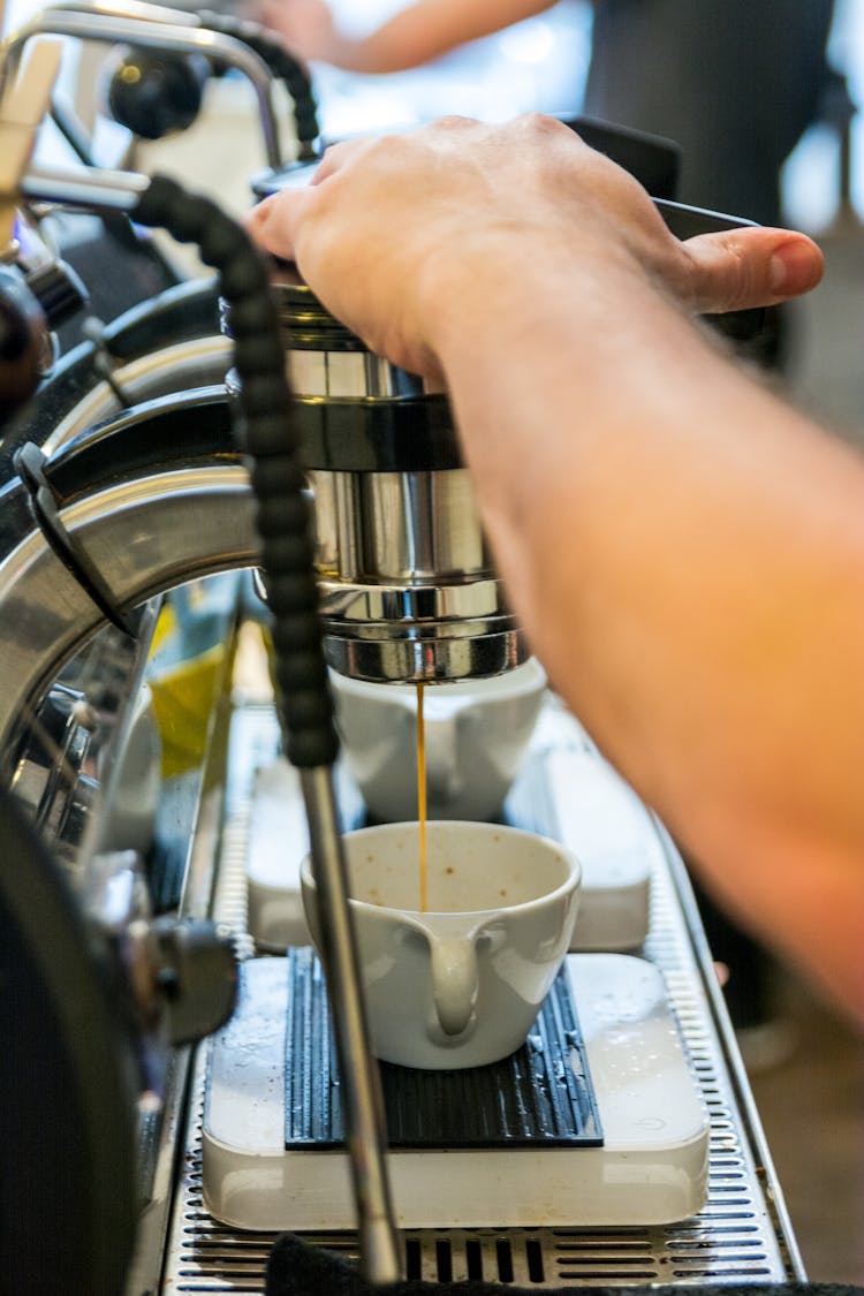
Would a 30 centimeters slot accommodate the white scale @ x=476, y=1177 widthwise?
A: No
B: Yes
B
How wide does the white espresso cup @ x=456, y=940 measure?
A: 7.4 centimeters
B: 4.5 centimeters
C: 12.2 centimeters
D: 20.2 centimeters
A
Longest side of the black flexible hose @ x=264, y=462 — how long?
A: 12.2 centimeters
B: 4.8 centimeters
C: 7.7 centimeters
A
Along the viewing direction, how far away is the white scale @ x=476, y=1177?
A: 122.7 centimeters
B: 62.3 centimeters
B
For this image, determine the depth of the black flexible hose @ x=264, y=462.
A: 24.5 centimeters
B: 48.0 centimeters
B
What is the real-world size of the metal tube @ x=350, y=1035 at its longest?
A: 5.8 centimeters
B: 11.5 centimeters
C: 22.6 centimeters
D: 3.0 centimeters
B
